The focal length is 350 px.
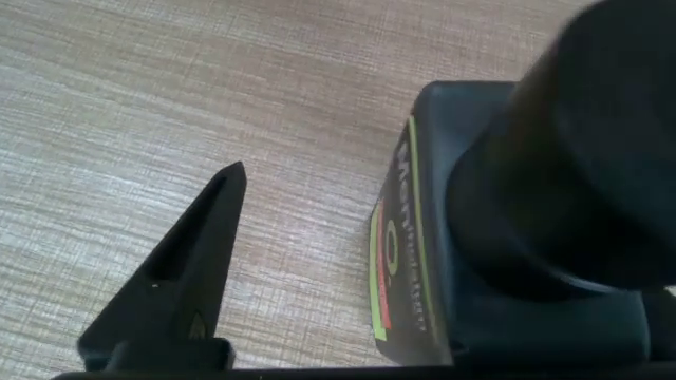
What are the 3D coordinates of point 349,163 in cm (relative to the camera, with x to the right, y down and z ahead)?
(0.7, -1.2, 17.2)

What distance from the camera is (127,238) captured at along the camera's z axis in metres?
0.150

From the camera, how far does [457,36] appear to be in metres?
0.207

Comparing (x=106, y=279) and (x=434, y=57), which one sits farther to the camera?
(x=434, y=57)

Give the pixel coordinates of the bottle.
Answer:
[423,285]

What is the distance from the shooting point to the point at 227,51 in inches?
7.46

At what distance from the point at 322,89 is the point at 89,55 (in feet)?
0.407

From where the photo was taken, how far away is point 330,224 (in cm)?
16.0

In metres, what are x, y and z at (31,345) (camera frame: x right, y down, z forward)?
(-0.118, 0.062, 0.133)

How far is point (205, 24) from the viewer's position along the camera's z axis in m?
0.195

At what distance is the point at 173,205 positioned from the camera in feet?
0.515

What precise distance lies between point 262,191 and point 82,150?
8.8 centimetres

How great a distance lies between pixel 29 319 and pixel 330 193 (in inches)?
5.21

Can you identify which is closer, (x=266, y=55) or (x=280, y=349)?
(x=280, y=349)

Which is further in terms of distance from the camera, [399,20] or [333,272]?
[399,20]

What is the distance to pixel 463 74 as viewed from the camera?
0.197 metres

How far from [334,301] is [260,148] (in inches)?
3.18

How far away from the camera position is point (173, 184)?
0.527 feet
